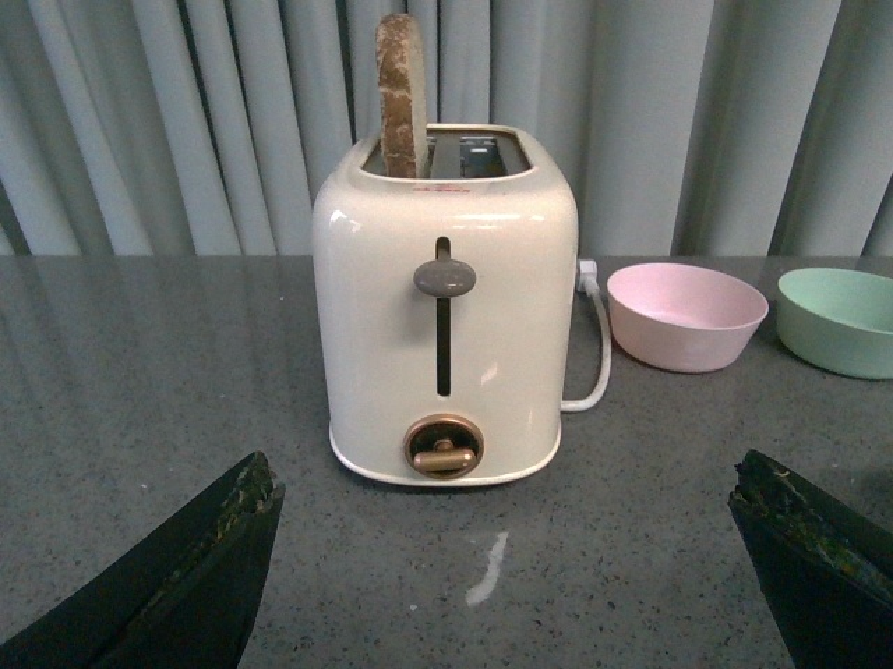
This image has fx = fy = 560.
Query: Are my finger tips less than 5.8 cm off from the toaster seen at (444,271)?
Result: no
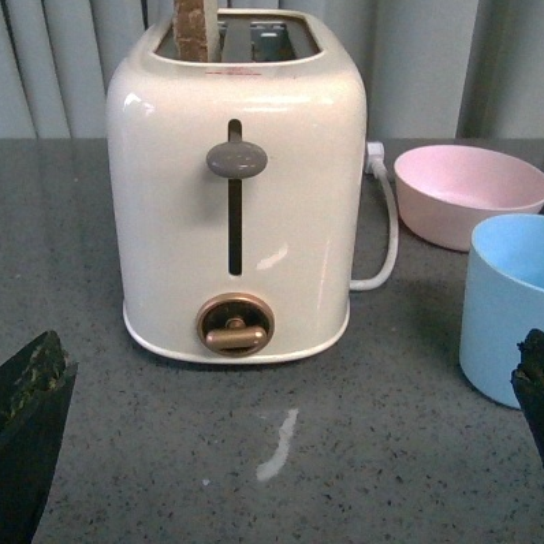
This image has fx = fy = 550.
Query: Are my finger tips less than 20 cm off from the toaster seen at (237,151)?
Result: yes
